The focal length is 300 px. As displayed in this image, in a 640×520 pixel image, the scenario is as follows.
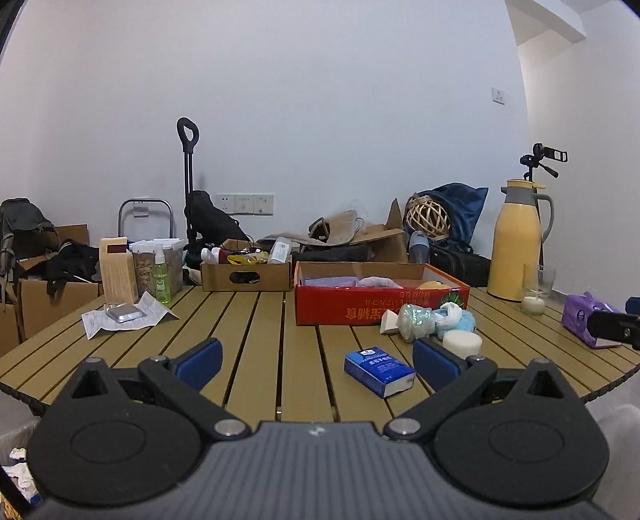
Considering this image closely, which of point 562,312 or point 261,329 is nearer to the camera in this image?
point 261,329

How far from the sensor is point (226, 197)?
1232 mm

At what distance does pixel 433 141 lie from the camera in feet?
4.095

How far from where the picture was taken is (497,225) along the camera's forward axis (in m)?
0.679

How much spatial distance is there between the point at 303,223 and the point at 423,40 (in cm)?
115.0

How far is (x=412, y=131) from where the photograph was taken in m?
1.233

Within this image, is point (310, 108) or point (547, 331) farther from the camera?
point (310, 108)

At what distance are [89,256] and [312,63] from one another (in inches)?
47.90

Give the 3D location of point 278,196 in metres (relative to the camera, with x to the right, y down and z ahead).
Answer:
(-0.170, -0.304, 1.251)

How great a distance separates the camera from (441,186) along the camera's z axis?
1.293 meters

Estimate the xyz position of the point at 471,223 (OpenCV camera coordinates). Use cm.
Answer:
(63.7, -18.3, 111.8)

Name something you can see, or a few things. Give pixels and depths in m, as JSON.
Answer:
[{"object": "hard blue packet", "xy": [378, 369], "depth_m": 0.322}]

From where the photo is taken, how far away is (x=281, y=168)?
122.8 centimetres

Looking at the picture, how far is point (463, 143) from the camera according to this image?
1.257 m

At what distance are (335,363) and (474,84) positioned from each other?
1.570 meters

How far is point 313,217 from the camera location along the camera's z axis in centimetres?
128.0

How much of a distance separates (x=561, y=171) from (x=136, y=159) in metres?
2.877

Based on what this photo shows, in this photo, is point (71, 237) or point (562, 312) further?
point (71, 237)
